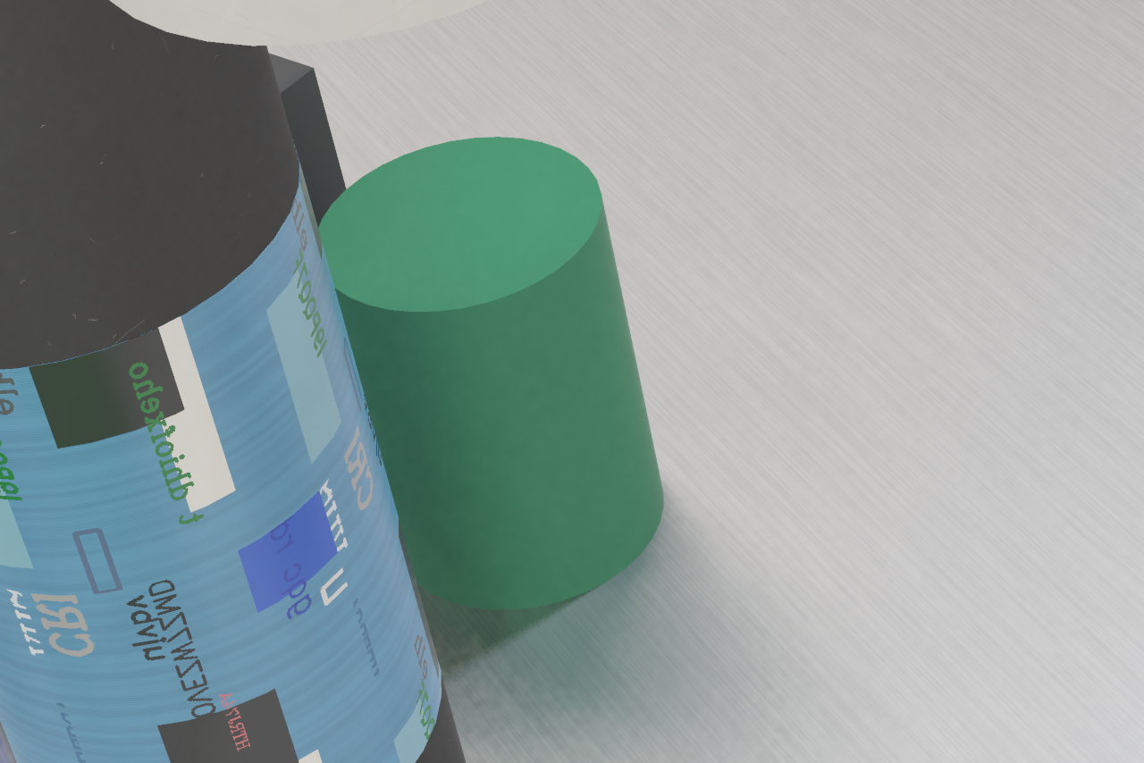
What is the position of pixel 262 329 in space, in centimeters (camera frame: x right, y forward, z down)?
(-4.7, 47.9, -0.8)

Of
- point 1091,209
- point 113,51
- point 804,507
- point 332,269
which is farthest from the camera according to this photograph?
point 1091,209

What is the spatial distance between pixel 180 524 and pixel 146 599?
0.015m

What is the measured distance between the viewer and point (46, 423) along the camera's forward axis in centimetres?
47.0

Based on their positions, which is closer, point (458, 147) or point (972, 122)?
point (458, 147)

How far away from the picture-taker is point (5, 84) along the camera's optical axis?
43.9 cm

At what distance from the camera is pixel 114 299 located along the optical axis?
0.460 m

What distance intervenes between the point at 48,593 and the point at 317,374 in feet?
0.176

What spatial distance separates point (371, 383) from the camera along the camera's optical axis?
605 mm

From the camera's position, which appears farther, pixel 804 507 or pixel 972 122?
pixel 972 122

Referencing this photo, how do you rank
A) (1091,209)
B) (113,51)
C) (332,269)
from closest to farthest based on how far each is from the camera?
(113,51)
(332,269)
(1091,209)

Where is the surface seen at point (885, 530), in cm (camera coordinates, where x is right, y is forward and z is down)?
(6.2, 62.9, 2.9)

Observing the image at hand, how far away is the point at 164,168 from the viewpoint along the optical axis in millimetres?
454

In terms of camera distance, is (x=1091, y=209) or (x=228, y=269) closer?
(x=228, y=269)

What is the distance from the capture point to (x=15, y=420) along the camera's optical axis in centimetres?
47.0

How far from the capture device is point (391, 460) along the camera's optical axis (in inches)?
24.32

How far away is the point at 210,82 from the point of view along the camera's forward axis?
0.456m

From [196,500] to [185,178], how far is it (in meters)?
0.055

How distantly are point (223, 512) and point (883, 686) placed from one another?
159 mm

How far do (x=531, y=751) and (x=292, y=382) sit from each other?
13.4cm

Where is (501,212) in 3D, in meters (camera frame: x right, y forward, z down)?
(-0.013, 0.605, -0.032)

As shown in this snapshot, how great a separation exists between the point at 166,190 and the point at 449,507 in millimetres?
172

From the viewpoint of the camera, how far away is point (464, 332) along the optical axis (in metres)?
0.587
